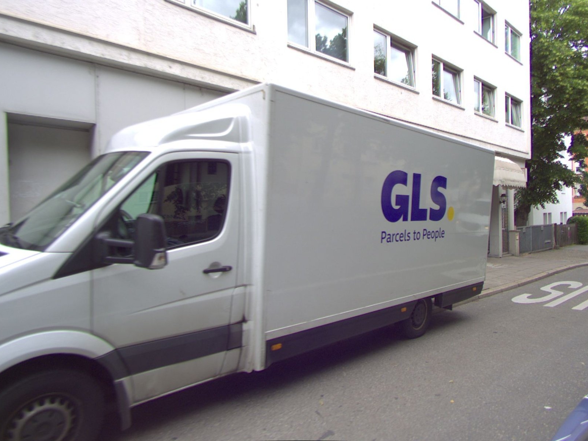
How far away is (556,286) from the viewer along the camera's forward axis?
28.7ft

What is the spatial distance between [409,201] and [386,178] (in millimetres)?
495

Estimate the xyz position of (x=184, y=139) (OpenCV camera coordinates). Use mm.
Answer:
(-850, -610, 2849)

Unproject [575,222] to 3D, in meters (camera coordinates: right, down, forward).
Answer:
(16.93, 0.10, 21.53)

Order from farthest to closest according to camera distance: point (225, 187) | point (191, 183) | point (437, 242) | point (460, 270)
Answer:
point (460, 270), point (437, 242), point (225, 187), point (191, 183)

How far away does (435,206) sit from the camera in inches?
189

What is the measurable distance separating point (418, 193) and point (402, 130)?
2.63ft

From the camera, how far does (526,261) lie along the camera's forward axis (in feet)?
41.1

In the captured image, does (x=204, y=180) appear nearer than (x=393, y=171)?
Yes

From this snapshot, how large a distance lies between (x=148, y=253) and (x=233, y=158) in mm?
1029

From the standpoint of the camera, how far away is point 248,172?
3177 millimetres

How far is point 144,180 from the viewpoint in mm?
2594

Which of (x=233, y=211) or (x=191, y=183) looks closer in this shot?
(x=191, y=183)

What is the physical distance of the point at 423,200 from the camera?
4.61 m

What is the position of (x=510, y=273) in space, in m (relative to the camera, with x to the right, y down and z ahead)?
(6.06, 1.42, 10.07)

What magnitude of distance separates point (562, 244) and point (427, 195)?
66.9 feet

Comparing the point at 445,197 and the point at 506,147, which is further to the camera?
the point at 506,147

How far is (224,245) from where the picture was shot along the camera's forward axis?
300cm

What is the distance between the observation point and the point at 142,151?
8.72 ft

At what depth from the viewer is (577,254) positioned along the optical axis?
1587 cm

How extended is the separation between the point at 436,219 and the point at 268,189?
276 centimetres

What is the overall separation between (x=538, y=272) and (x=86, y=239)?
11.5m

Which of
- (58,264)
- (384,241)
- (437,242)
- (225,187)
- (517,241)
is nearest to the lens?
(58,264)
